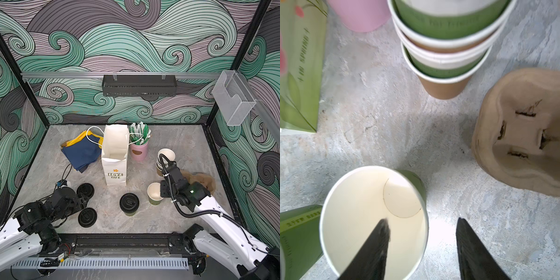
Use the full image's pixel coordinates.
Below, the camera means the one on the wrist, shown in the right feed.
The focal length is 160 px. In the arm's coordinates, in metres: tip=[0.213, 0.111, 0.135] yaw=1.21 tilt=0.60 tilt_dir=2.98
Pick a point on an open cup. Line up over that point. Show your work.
Open cup: pixel (361, 206)
Spot straight below the gripper: (432, 187)
Gap right in the image ≈ -0.075 m
Gap up in the image ≈ -0.011 m
Image right, in the arm's axes = (cos(yaw), sin(yaw)) = (cos(1.21), sin(1.21)) = (0.353, 0.936)
Image up, in the arm's axes = (-sin(yaw), cos(yaw)) = (-0.936, 0.353)
Move = gap right × image right + gap up × image up = -0.075 × (0.353, 0.936) + (-0.011) × (-0.936, 0.353) = (-0.016, -0.074) m
Goal = tip + move = (0.213, 0.111) + (-0.016, -0.074) = (0.197, 0.037) m
Length of the move = √((-0.016)² + (-0.074)²) = 0.076 m
Lined up already (within 0.02 m)? 0.076 ≥ 0.02, so no
